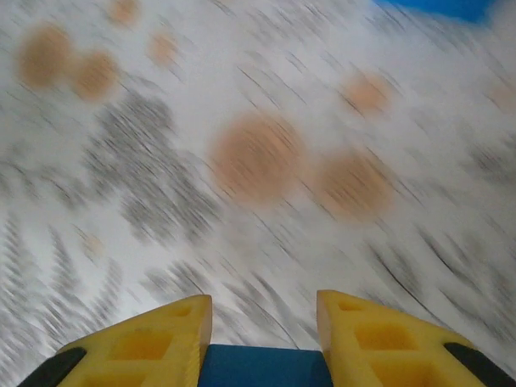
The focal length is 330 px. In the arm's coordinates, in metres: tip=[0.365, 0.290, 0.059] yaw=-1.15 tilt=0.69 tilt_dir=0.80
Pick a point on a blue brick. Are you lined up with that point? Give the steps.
Blue brick: at (265, 366)
Spot straight below the gripper: (292, 290)
Error right in the image: about 0.004 m
Error up in the image: about -0.011 m
Image right, in the arm's axes = (cos(yaw), sin(yaw)) = (cos(-1.15), sin(-1.15)) = (0.408, -0.913)
Image up, in the arm's axes = (-sin(yaw), cos(yaw)) = (0.913, 0.408)
Move = error right * image right + error up * image up = 0.004 * (0.408, -0.913) + (-0.011) * (0.913, 0.408) = (-0.008, -0.008) m
Goal = tip + move = (0.365, 0.290) + (-0.008, -0.008) = (0.357, 0.282) m
Length of the move = sqrt((-0.008)^2 + (-0.008)^2) = 0.011 m
Lined up (within 0.02 m)? 0.011 < 0.02, so yes
